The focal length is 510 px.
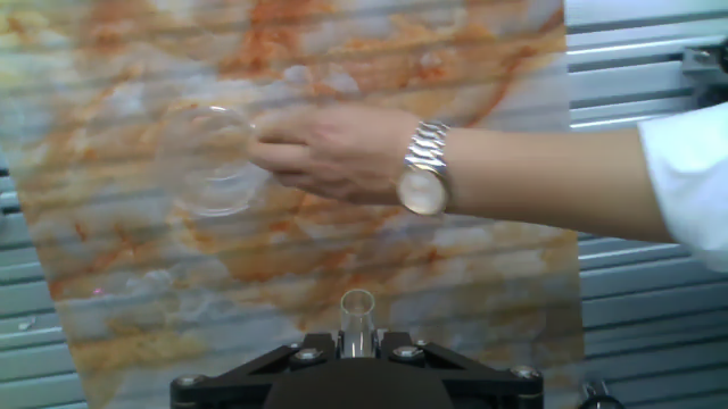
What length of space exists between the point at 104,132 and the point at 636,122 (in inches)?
22.79

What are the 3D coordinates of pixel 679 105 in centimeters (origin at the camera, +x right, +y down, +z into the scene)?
(35.2, -10.7, 58.2)

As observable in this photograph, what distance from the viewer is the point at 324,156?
0.390m

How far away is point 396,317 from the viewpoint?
2.017 ft

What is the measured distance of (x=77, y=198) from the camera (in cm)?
55.0

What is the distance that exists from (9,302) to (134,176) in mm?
206

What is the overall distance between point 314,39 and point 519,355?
1.464ft

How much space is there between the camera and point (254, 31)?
0.523 metres

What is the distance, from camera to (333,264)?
59.2 cm

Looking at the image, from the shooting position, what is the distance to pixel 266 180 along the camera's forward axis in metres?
0.562

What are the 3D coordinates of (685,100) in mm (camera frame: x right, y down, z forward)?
(358, -112, 582)

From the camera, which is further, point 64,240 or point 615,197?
point 64,240

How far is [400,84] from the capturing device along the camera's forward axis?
54.9 centimetres

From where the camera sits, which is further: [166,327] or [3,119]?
[166,327]

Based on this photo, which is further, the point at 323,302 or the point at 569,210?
the point at 323,302

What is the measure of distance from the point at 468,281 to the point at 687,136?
12.91 inches

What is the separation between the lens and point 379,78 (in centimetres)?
54.5

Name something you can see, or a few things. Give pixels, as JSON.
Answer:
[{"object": "clear beaker", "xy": [211, 159]}]
